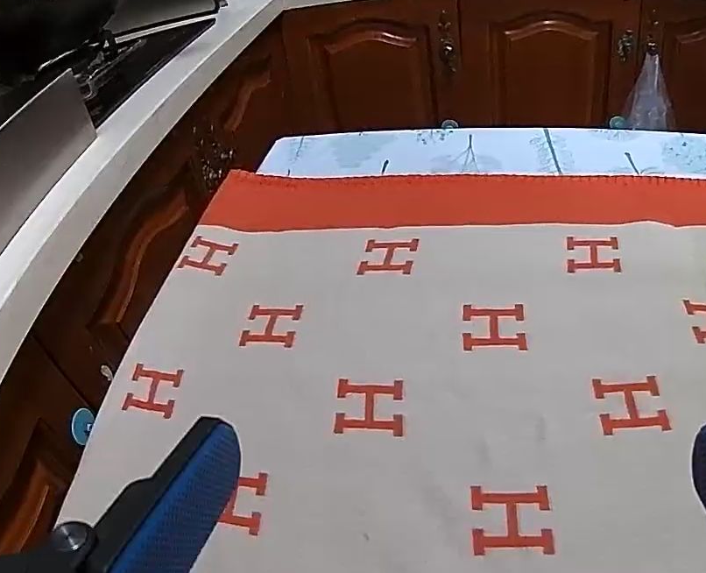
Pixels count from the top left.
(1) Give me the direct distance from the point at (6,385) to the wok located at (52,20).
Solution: 55.1 cm.
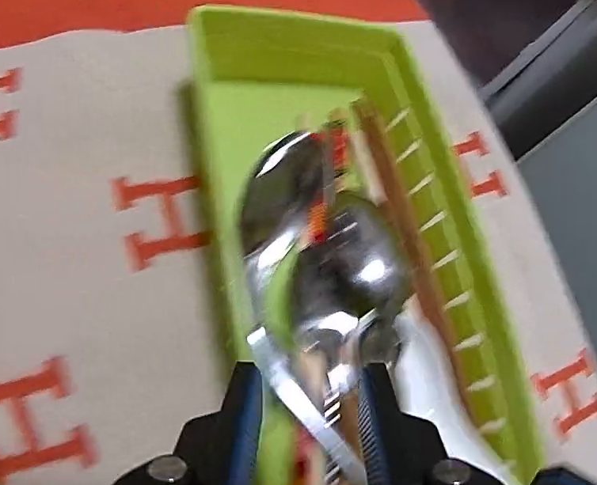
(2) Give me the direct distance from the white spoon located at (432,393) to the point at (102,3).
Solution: 28.1 cm.
